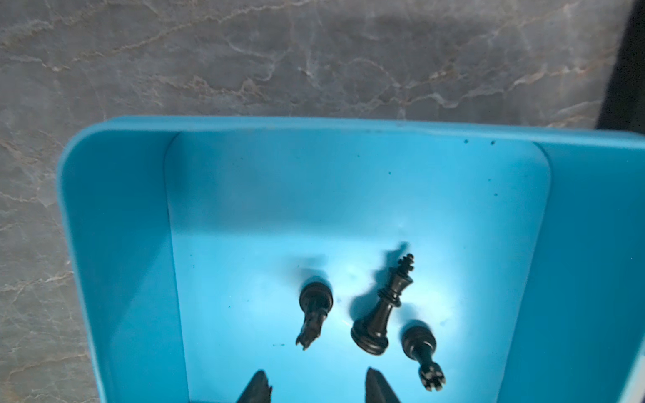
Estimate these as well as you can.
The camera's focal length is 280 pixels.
how far away is the spot at <641, 315> from the camera in this shot
Measure in centimetres.

8.5 cm

How far is it from the spot at <265, 353> over to the spot at <185, 379>, in centimetres?

5.2 cm

Which is the more faraway one, the spot at <627, 15> or the spot at <185, 379>?

the spot at <185, 379>

What depth does the camera see the spot at <349, 10> at, in centimetres?

12.4 cm

Distance of the spot at <284, 62> from the lens, in centimetres?

12.9 cm

